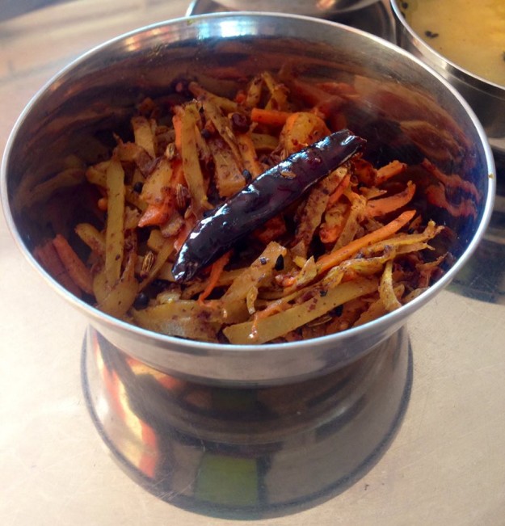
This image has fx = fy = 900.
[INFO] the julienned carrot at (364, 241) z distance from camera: 18.6 centimetres.
